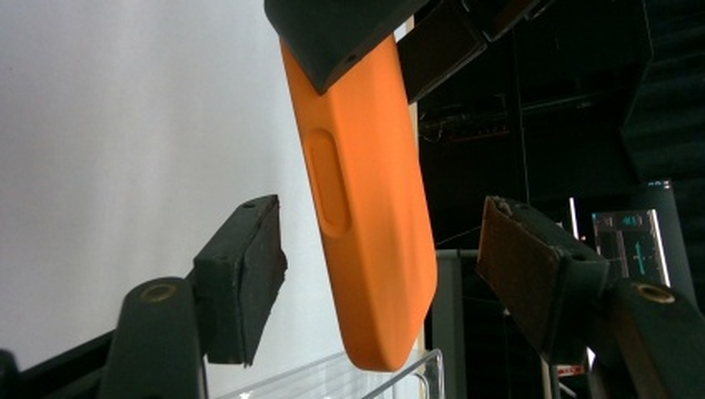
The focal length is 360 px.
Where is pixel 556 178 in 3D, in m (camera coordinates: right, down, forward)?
(0.901, -0.094, 1.577)

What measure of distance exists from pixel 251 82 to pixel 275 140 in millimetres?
42

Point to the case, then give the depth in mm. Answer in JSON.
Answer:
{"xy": [366, 206], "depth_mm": 86}

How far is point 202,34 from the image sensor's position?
0.699ft

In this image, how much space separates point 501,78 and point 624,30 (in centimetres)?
43.0

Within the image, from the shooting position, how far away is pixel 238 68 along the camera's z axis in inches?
9.33

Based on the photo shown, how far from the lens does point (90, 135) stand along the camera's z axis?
0.511 feet

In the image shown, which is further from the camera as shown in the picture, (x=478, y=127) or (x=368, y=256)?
(x=478, y=127)

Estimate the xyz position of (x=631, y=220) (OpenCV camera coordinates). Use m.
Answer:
(1.084, 0.078, 1.385)

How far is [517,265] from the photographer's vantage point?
8.2 cm

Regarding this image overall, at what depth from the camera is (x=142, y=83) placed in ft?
0.586

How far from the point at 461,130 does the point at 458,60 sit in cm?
201.8

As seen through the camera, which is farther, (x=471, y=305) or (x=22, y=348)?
(x=471, y=305)

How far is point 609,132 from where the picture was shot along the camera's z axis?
166.3cm

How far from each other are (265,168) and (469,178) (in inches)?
65.61

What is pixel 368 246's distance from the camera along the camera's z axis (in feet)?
0.275

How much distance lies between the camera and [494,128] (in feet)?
6.544

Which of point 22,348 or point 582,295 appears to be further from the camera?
point 22,348
